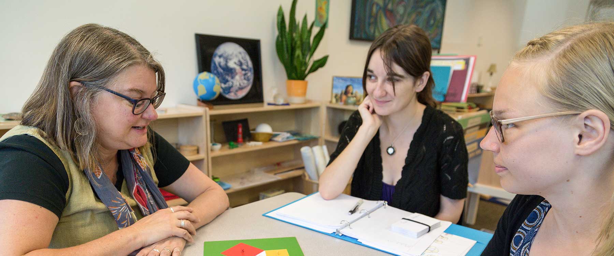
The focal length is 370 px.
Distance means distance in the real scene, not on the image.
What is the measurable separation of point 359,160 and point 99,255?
3.40 feet

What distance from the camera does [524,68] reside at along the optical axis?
81 centimetres

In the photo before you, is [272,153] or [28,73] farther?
[272,153]

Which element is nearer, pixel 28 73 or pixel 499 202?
pixel 28 73

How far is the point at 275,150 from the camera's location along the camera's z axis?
3367 mm

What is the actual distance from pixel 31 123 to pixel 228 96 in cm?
175

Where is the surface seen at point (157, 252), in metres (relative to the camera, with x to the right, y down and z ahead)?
(-0.41, 0.34, 1.01)

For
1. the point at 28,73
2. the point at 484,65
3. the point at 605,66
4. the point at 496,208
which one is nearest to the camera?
the point at 605,66

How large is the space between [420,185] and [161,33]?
1907 mm

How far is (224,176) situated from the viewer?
2.99 metres

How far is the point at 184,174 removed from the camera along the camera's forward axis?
4.80 feet

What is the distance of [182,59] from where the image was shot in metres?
2.60

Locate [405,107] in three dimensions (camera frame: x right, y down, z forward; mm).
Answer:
(442, -91, 1671)

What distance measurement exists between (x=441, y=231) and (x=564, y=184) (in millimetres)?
478

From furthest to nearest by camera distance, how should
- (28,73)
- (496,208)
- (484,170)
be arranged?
(496,208)
(484,170)
(28,73)

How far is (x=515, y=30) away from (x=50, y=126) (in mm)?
4187

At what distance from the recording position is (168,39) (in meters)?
2.50

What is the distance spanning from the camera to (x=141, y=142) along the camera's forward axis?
1175 millimetres

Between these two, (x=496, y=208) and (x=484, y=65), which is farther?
(x=484, y=65)

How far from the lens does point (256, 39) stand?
9.71 ft

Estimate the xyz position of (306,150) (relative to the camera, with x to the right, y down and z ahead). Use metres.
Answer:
(0.00, 0.16, 2.66)

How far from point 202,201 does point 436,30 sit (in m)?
4.27

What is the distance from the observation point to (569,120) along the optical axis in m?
0.72
